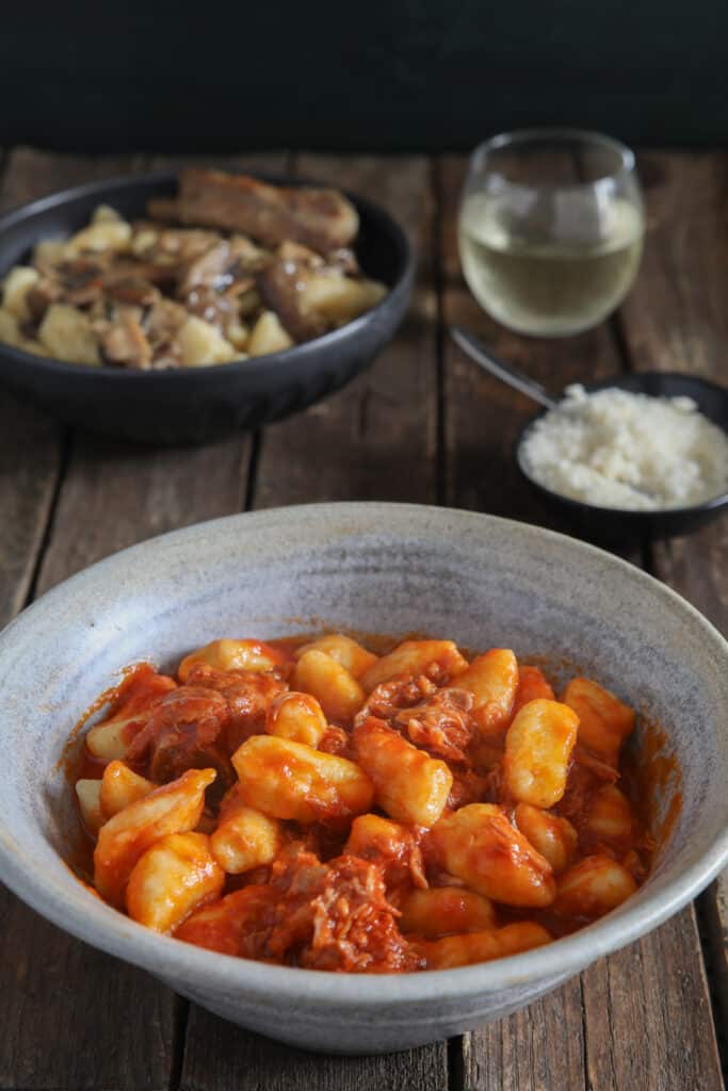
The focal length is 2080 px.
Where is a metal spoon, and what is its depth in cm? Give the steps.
Position in the image: (501, 368)
Edge pixels: (450, 329), (555, 407)
Span in the image = √((555 - 450)² + (407 - 329)²) = 131 px
Actual span ≈ 5.9 cm
Distance = focal length · actual span / span in the image = 2080 · 5.9 / 131 = 93.7 cm
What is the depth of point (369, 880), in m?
0.617
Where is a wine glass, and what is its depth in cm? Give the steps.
Position in the image: (550, 229)
Edge pixels: (544, 336), (559, 129)
Span in the image = √((559 - 544)² + (336 - 129)²) = 208 px
Actual span ≈ 9.8 cm
Distance = focal length · actual span / span in the image = 2080 · 9.8 / 208 = 98.0 cm
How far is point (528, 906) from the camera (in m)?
0.627
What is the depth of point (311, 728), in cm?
65.8
